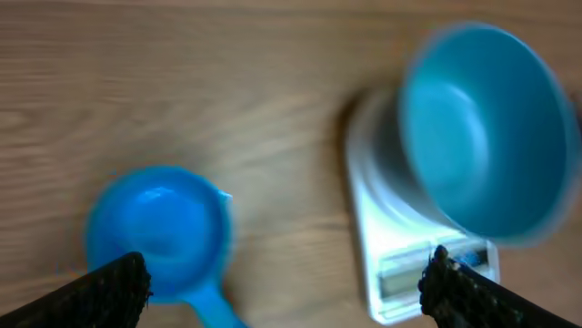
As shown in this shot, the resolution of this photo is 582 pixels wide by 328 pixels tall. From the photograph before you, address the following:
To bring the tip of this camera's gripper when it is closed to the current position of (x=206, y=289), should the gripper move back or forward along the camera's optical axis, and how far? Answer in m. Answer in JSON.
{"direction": "forward", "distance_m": 0.097}

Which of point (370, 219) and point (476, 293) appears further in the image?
point (370, 219)

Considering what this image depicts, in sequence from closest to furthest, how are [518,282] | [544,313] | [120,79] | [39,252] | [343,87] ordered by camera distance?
[544,313], [39,252], [120,79], [343,87], [518,282]

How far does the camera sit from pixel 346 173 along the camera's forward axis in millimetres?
290

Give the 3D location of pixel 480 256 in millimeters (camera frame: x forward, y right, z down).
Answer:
(304, 196, 95)

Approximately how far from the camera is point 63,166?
221 mm

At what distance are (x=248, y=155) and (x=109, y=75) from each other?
13.0 centimetres

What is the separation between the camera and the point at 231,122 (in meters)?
0.263

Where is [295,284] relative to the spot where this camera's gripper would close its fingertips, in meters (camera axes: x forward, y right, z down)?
(0.166, 0.004, 0.072)

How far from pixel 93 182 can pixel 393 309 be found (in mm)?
277

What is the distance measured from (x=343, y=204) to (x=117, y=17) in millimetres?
257

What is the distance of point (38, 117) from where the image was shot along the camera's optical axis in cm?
22.0

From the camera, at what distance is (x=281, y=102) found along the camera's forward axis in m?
0.280

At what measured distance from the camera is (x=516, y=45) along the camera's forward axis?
0.238 m

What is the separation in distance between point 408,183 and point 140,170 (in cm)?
20.8

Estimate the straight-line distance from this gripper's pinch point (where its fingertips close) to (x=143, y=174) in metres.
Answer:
0.144

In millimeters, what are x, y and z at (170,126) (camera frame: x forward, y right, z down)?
(248, -102, -32)

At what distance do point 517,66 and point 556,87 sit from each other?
3.4cm

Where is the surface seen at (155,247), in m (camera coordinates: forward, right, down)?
(0.224, -0.104, 0.063)

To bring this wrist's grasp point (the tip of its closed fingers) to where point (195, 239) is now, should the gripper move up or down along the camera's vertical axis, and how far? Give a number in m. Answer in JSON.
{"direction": "down", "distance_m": 0.024}

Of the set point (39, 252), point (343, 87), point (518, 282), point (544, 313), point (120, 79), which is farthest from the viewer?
point (518, 282)

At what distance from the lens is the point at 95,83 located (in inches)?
9.24

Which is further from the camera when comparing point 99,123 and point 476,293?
point 99,123

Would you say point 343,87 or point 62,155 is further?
point 343,87

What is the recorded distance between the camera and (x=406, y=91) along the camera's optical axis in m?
0.208

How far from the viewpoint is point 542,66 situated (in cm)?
24.3

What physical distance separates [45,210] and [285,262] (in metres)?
0.189
